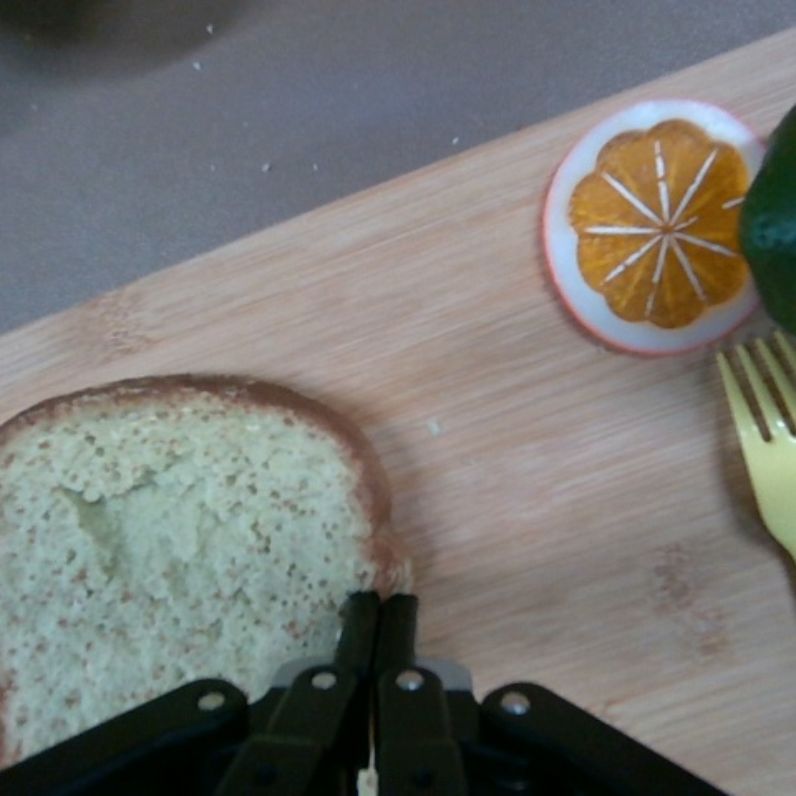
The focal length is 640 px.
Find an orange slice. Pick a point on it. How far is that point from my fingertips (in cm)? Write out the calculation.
Where the fingertips would meet: pixel (386, 634), depth ≈ 16.4 cm
Orange slice: pixel (644, 199), depth ≈ 15.0 cm
Forward = object depth - fingertip depth = 15.0 - 16.4 = -1.4 cm
Right of the fingertips ≈ 6.1 cm
Down from the fingertips ≈ -10.7 cm
Total distance = sqrt(forward^2 + right^2 + down^2) = sqrt((-1.4)^2 + 6.1^2 + (-10.7)^2) = 12.4 cm
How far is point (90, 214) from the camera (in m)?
0.173
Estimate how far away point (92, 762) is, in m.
0.095
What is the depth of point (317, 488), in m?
0.152
